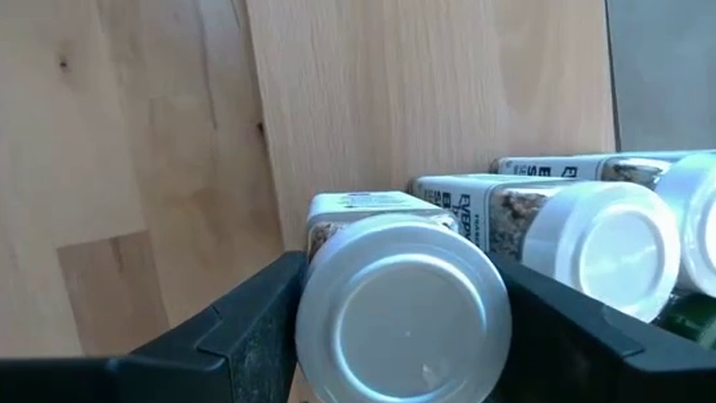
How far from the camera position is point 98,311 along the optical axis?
22.1cm

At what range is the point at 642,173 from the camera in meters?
0.142

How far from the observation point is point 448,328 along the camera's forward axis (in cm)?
8.3

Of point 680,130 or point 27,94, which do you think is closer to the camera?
point 27,94

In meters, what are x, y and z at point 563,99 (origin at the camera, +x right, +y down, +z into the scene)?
(0.112, -0.056, 0.233)

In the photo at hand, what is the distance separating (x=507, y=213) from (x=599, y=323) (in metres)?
0.069

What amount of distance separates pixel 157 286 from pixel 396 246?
188 millimetres

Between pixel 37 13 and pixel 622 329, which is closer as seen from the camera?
pixel 622 329

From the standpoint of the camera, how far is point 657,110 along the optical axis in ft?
4.365

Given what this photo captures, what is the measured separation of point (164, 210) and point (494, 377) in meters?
0.193

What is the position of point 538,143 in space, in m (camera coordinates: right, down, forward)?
(0.097, -0.031, 0.230)

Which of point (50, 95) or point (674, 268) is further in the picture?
point (50, 95)

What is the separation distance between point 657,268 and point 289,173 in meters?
0.142

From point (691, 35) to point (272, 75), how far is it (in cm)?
165.9

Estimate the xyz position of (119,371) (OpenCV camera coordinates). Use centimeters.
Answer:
(-2.0, 1.4, 3.6)

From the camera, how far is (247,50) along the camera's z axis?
0.230 meters

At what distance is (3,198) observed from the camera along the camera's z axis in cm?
20.5

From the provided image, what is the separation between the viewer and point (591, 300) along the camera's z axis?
3.03 inches

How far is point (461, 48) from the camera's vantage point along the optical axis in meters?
0.215

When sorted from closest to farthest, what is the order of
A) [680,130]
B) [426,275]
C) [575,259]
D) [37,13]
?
[426,275], [575,259], [37,13], [680,130]

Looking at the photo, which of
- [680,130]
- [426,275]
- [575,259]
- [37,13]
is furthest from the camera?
[680,130]

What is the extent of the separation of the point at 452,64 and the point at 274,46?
88mm

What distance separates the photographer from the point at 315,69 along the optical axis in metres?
0.197
